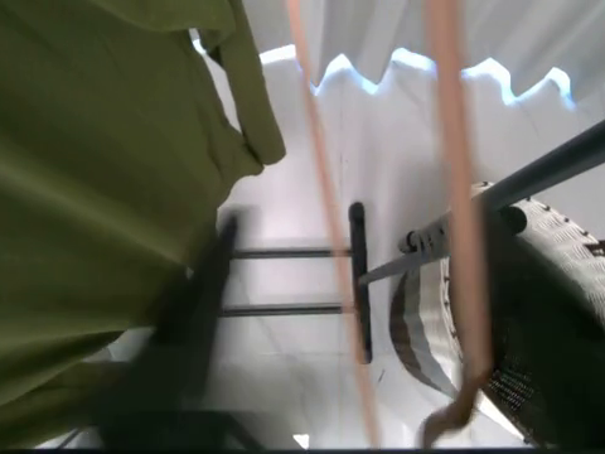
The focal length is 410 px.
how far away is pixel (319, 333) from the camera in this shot That's 40.0 inches.
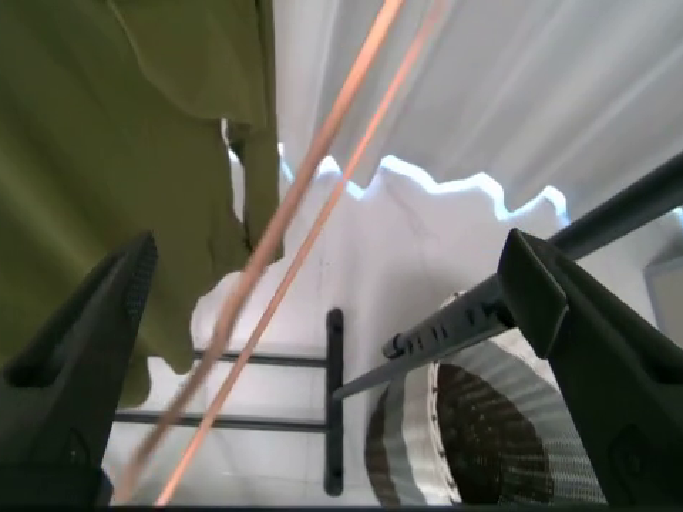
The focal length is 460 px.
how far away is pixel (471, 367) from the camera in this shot That's 37.4 inches.
